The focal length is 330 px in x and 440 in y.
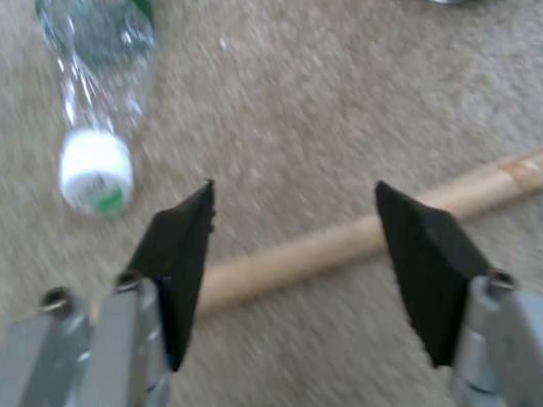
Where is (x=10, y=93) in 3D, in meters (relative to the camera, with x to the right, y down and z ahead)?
(-0.182, -0.058, 0.228)

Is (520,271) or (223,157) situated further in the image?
(223,157)

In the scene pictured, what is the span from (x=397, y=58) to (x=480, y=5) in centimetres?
7.0

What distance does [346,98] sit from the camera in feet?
0.667

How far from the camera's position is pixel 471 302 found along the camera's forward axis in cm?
7.5

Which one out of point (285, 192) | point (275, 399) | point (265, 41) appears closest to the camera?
point (275, 399)

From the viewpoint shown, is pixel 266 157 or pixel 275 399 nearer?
pixel 275 399

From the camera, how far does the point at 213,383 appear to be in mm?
145

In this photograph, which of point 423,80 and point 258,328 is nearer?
point 258,328

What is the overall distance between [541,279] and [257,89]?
168mm

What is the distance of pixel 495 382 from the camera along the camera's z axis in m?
0.074

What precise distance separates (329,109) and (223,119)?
66mm

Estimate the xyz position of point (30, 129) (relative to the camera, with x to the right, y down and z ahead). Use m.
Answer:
(-0.157, -0.036, 0.213)

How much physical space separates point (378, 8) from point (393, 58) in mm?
41

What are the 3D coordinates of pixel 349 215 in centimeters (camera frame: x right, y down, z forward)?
(4.1, 0.5, 17.3)

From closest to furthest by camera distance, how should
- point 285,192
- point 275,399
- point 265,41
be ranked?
point 275,399 < point 285,192 < point 265,41

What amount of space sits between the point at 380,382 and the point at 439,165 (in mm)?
94

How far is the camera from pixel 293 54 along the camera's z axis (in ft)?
0.737

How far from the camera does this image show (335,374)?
14.4 centimetres

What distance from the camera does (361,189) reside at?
0.178 m

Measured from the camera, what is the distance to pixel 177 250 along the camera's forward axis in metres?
0.087

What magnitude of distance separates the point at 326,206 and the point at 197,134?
0.086 m

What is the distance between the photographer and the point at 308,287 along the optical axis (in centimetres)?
16.1
